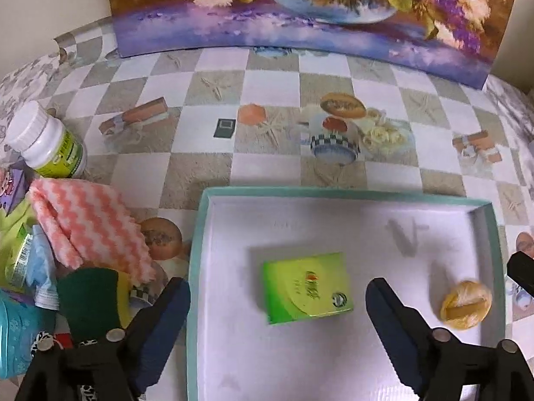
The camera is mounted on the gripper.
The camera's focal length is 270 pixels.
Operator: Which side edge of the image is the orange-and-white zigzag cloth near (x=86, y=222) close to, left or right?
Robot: Left
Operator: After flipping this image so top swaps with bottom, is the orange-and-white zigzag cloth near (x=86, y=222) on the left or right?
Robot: Left
